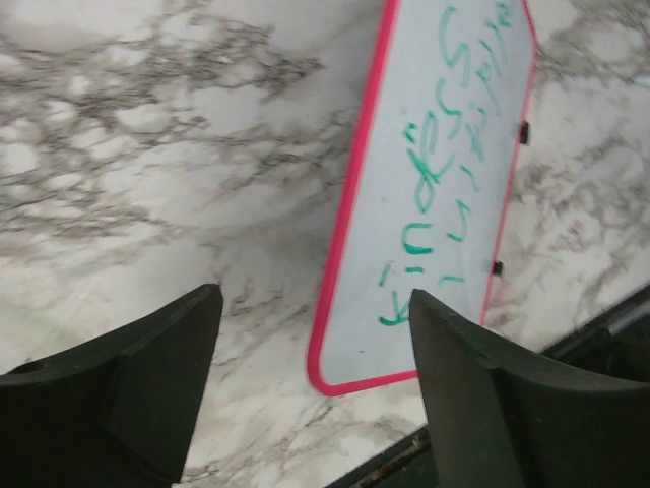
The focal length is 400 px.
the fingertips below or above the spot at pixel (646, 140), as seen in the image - Below.
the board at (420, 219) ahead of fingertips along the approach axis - 4.0 in.
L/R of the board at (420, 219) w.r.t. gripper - Right.
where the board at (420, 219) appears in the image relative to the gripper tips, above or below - Above.
